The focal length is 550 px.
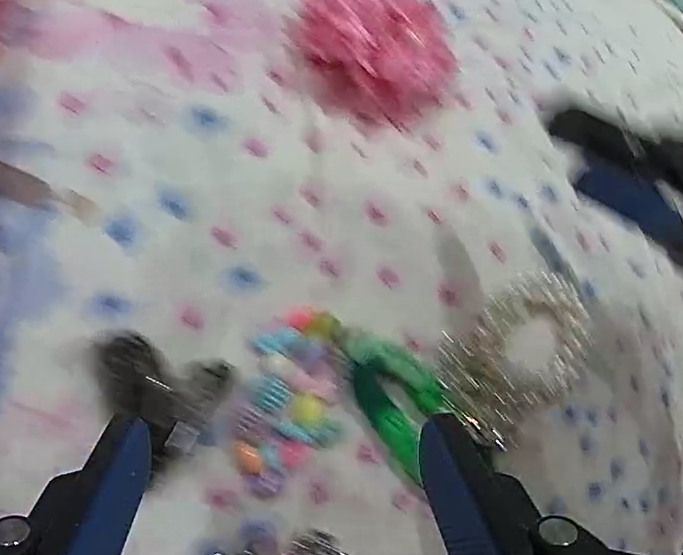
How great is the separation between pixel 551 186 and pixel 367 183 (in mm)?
119

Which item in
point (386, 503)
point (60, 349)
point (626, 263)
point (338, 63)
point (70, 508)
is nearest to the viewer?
point (70, 508)

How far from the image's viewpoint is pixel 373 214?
0.780 feet

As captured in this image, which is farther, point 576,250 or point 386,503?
point 576,250

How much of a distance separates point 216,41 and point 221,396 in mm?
167

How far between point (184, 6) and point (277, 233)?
5.16 inches

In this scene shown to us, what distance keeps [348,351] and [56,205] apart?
122mm

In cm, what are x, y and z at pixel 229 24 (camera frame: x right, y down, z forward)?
(-5.4, -12.9, 25.4)

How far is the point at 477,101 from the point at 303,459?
0.726 feet

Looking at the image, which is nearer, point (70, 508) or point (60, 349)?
point (70, 508)

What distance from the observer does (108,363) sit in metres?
0.161

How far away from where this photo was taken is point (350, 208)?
23.6cm

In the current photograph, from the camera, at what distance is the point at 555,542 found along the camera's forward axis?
74mm

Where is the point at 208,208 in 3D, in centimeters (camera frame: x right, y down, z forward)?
(-5.2, -2.7, 20.9)

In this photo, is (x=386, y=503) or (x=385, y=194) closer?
(x=386, y=503)

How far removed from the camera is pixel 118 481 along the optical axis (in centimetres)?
9.1

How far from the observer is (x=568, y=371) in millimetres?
236

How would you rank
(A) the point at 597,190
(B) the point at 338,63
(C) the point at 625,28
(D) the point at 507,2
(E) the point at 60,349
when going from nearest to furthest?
(E) the point at 60,349 < (A) the point at 597,190 < (B) the point at 338,63 < (D) the point at 507,2 < (C) the point at 625,28

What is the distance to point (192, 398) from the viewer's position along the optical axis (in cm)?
17.5

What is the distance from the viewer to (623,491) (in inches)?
8.75

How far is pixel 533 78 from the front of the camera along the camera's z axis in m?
0.335

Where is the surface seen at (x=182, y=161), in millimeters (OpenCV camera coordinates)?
(-63, -47, 210)

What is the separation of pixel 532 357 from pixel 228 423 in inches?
5.31
